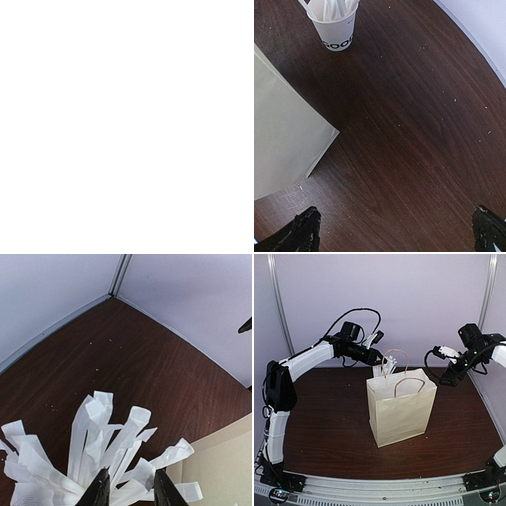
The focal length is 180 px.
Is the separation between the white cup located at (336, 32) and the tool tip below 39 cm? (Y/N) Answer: Y.
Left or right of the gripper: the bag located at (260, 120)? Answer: For the bag located at (260, 120), it's left.
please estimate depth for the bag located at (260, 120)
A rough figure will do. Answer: Approximately 8 cm.
